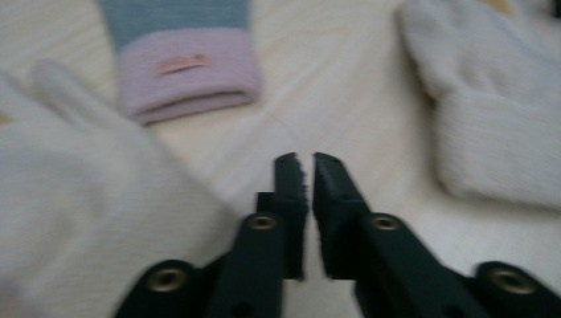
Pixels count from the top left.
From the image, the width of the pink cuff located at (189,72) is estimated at 7.7 cm.
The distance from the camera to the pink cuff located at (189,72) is 15.7 cm.
